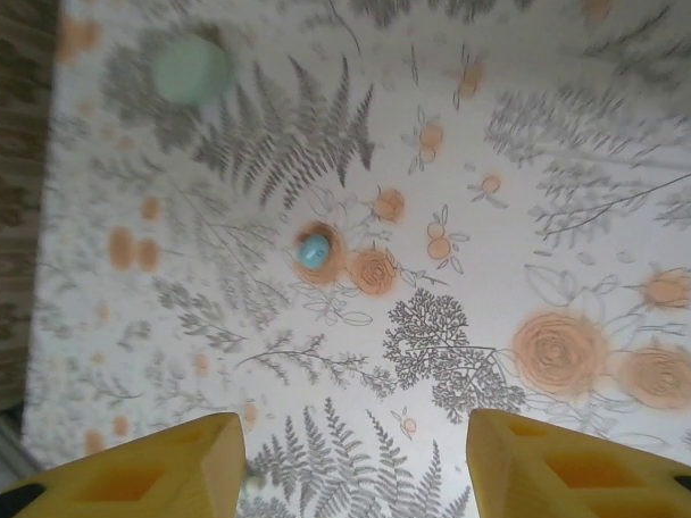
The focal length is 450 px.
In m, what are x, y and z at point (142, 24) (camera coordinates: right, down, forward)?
(-0.170, -0.197, 0.372)

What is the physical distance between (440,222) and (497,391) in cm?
9.3

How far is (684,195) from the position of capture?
0.183 meters

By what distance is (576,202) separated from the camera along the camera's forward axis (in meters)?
0.204

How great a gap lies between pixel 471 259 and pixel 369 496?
6.21 inches

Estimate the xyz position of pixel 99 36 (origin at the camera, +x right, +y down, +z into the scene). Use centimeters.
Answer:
(-22.5, -20.3, 40.6)

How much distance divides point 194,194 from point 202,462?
29.9cm

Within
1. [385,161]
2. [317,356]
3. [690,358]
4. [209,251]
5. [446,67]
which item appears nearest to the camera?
[690,358]

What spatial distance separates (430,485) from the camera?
0.247 metres

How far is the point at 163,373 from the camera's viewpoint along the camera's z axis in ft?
1.214

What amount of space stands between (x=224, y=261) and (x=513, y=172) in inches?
8.21

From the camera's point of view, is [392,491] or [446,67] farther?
[392,491]

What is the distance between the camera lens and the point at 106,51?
40.0 centimetres

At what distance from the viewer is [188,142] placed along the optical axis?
345mm

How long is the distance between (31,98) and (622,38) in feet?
1.869

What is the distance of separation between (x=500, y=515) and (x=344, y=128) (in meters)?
0.232

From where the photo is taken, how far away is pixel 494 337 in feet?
0.741

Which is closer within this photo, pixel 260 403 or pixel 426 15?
pixel 426 15

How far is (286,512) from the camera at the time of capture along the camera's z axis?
30.3cm

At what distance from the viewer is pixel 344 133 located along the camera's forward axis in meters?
0.269

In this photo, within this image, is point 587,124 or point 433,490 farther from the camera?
point 433,490

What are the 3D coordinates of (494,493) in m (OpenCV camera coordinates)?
(0.026, 0.041, 0.077)

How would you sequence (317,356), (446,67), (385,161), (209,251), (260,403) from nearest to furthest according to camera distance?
(446,67), (385,161), (317,356), (260,403), (209,251)
